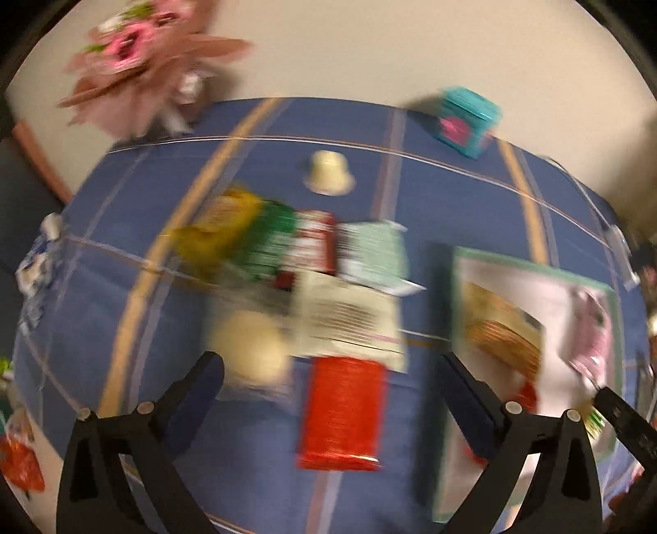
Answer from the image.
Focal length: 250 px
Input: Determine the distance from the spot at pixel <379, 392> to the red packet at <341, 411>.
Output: It's about 3.3 centimeters.
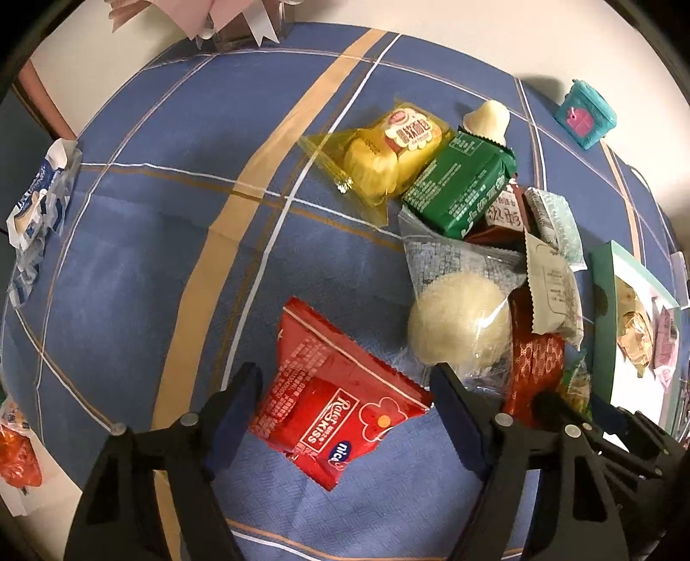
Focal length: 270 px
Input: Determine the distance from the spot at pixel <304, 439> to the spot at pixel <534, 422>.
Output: It's about 14.7 centimeters.
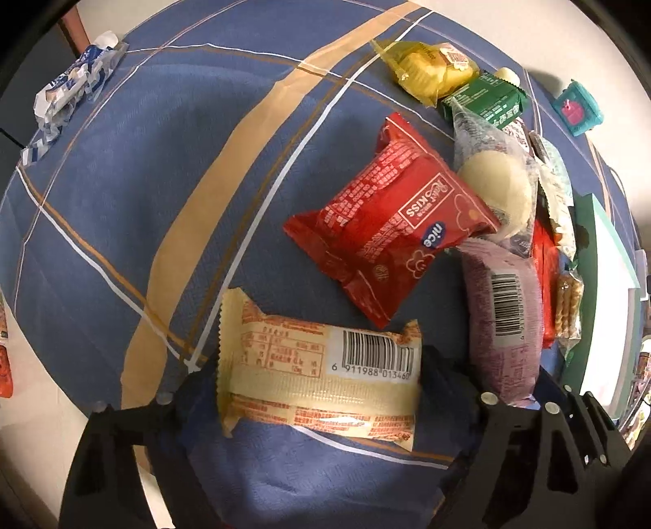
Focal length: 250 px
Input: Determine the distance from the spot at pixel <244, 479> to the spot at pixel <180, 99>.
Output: It's about 26.6 centimeters.
